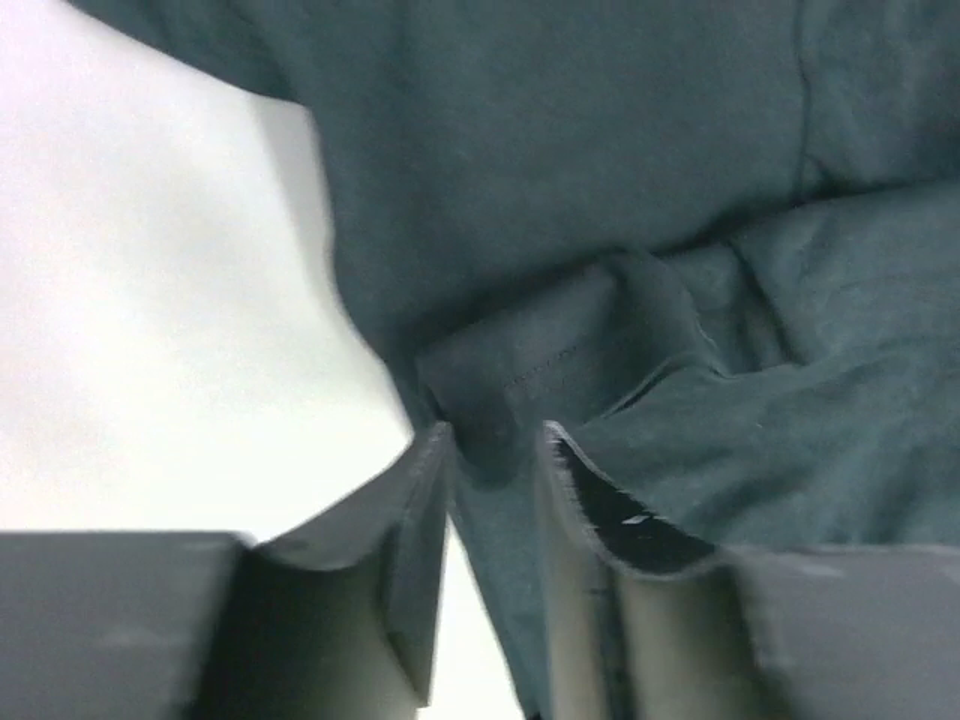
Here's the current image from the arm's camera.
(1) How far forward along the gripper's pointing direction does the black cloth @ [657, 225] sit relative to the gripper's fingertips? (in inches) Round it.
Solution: 3
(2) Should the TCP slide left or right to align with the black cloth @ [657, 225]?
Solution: right
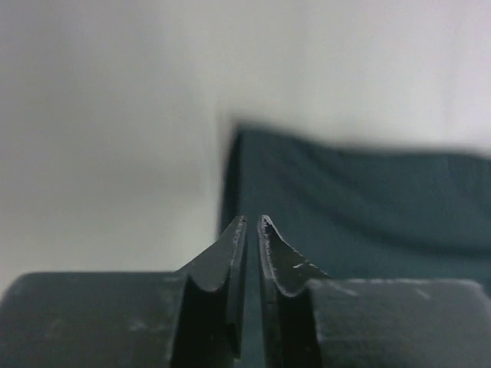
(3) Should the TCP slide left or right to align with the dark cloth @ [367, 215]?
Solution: right
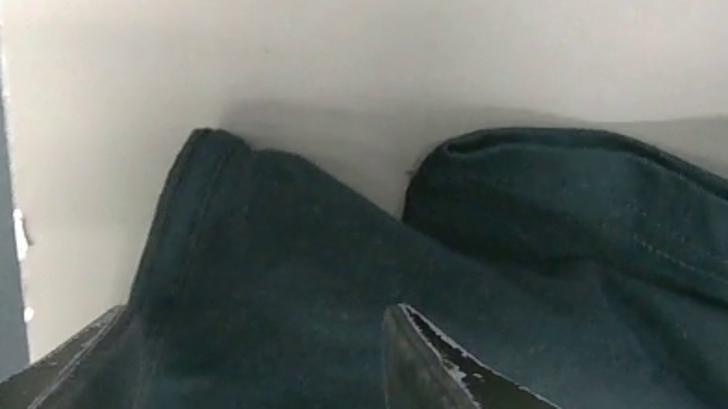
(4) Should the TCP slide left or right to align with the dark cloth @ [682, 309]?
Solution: right
